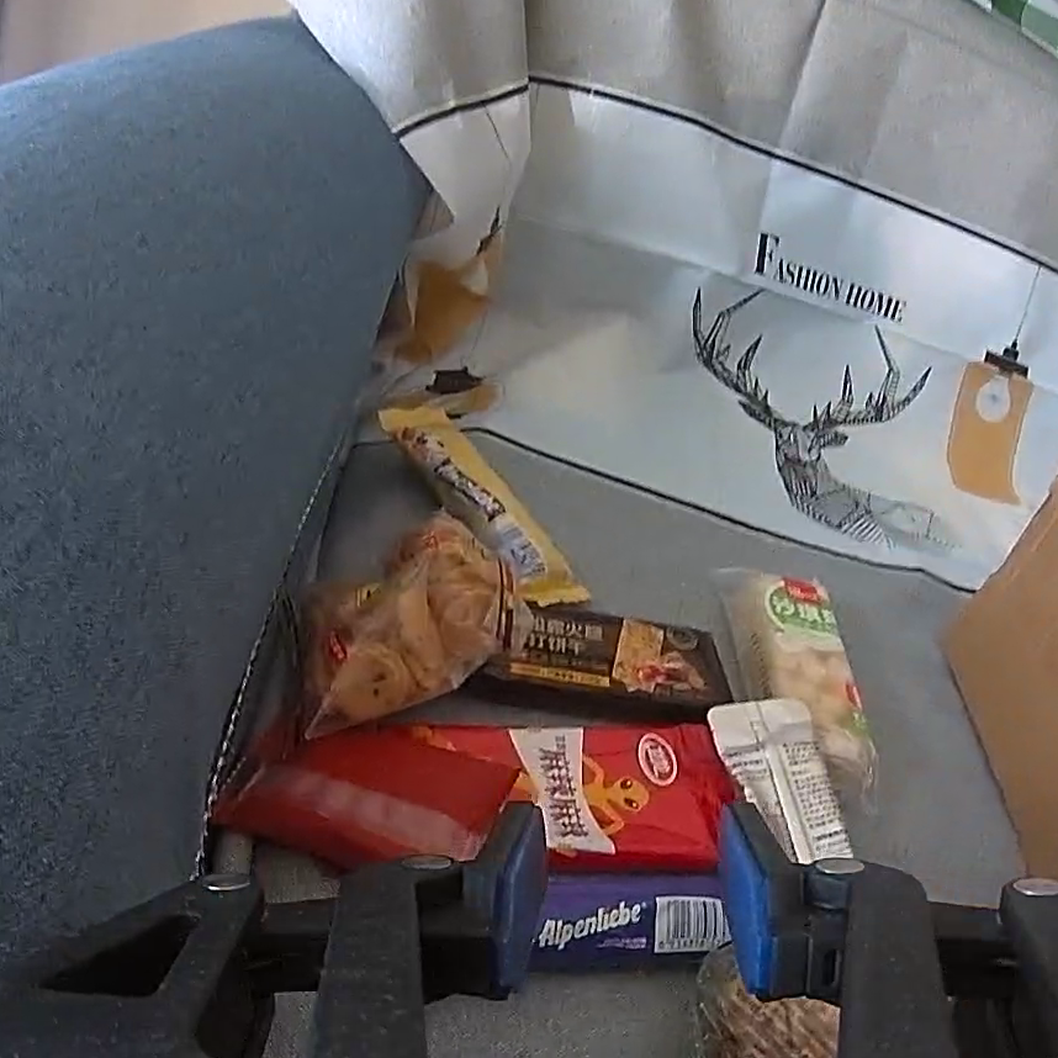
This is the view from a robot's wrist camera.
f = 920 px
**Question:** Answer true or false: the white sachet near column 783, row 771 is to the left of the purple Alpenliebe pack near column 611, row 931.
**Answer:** false

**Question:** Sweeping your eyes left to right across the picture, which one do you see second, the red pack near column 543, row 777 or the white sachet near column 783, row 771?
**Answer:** the white sachet

